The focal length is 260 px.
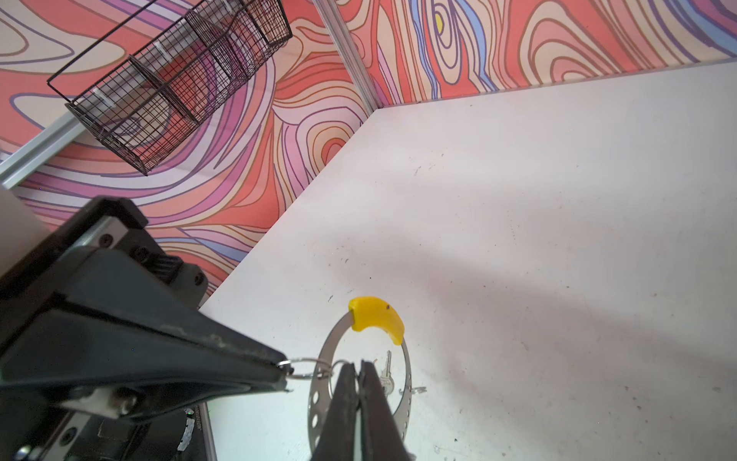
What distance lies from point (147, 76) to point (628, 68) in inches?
30.35

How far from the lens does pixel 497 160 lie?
38.7cm

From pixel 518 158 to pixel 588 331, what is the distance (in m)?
0.234

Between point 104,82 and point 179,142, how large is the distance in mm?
132

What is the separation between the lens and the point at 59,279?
0.089m

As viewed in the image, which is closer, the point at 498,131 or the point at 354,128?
the point at 498,131

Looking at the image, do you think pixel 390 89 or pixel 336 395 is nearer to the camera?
pixel 336 395

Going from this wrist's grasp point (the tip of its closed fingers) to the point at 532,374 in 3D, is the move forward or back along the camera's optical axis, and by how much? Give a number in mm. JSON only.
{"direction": "forward", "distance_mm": 122}

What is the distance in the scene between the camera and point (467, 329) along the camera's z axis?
0.264 meters

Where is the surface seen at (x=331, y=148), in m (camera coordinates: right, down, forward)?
(-0.066, -0.221, 0.756)

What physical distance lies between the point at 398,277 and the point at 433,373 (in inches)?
4.76

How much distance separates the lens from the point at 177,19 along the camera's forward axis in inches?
19.45

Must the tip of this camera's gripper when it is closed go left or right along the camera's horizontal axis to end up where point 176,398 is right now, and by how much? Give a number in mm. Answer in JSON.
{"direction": "left", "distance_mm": 73}

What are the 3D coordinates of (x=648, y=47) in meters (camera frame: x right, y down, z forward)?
(0.403, -0.232, 0.352)

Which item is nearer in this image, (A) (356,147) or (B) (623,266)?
(B) (623,266)

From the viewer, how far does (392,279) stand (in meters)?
0.355

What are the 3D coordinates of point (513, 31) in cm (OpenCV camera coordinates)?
(27.5, -31.7, 44.0)

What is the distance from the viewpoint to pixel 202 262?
63.3 cm

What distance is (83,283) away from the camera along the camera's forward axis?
0.290ft

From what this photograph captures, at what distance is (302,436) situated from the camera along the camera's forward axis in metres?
0.287

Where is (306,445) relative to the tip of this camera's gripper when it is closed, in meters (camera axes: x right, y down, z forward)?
(-0.050, 0.169, 0.185)

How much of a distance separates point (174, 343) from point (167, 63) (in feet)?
1.958

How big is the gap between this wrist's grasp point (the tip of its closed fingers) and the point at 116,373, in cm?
7.4

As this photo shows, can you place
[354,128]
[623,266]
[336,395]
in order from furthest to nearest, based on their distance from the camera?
[354,128] > [623,266] > [336,395]

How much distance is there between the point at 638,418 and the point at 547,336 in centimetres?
6.5

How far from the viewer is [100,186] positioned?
501 mm

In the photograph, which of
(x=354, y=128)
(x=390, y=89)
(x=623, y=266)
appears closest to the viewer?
(x=623, y=266)
